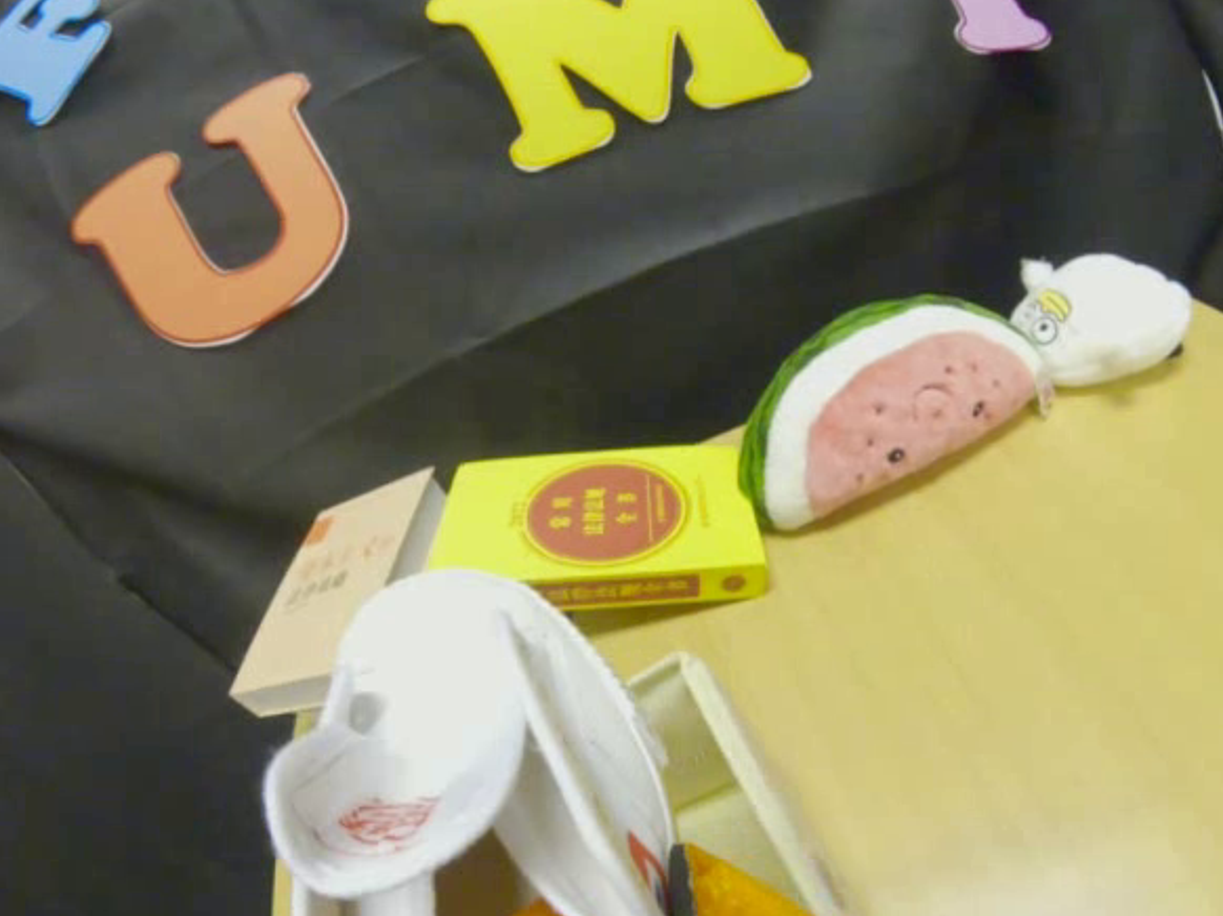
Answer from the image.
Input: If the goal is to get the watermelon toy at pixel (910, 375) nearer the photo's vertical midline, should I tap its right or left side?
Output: Right
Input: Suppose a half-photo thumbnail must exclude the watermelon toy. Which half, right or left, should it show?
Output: Left
